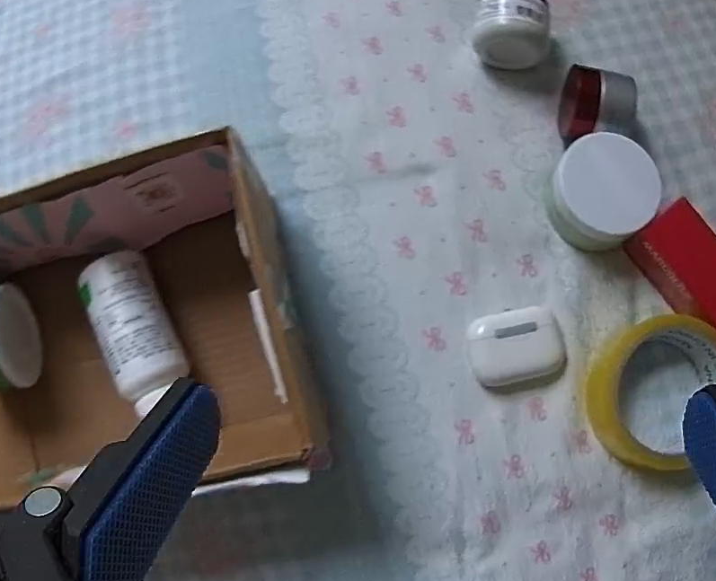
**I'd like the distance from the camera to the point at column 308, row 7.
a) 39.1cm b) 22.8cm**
a

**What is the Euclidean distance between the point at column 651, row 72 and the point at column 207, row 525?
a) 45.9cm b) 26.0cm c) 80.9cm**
a

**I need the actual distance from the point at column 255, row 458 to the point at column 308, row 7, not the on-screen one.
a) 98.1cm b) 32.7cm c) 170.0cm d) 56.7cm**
b

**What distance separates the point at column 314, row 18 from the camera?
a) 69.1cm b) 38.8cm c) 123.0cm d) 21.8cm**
b

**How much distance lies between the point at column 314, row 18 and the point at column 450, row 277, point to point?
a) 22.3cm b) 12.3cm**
a

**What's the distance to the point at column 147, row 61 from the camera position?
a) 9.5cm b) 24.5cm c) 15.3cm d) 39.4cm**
d

